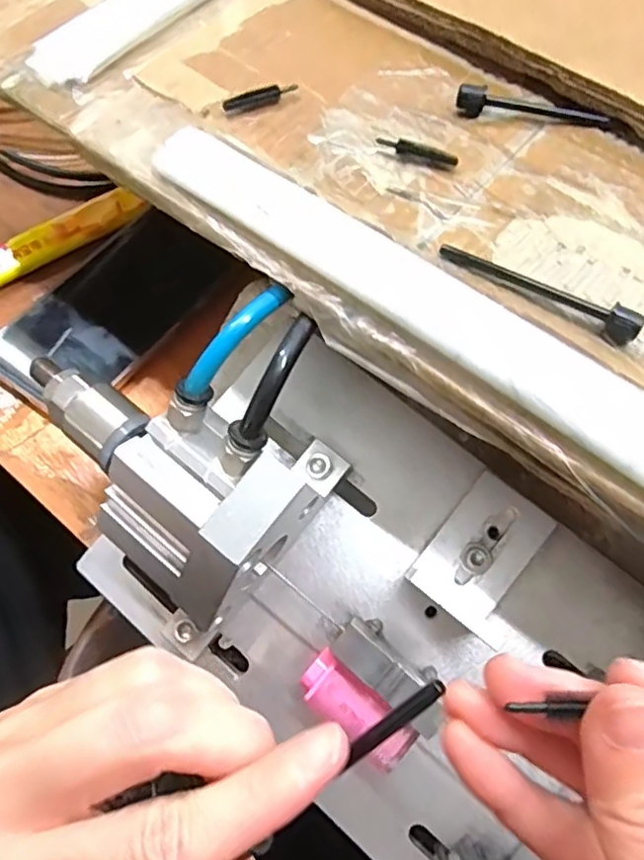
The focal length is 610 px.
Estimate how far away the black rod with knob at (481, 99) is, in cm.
26.3
